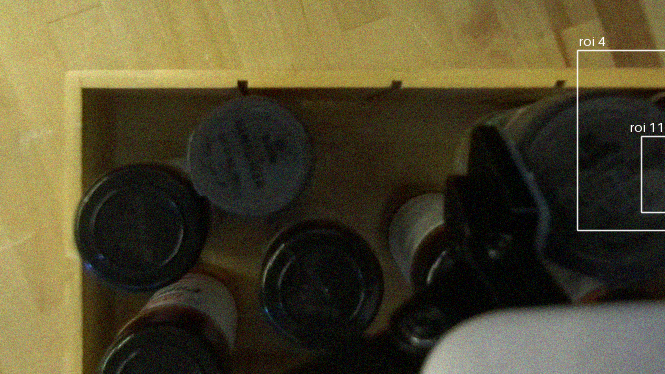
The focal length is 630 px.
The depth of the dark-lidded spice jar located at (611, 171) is five inches.
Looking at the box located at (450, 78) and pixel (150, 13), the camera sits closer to the box located at (450, 78).
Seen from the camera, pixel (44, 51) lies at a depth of thirteen inches.
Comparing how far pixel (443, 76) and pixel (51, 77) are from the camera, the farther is pixel (51, 77).
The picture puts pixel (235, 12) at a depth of thirteen inches.
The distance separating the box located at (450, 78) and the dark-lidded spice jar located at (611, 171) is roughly four inches.
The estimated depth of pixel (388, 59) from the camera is thirteen inches.
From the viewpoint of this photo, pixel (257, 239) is thirteen inches away.
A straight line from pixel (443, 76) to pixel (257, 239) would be five inches long.
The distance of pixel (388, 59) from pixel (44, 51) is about seven inches.
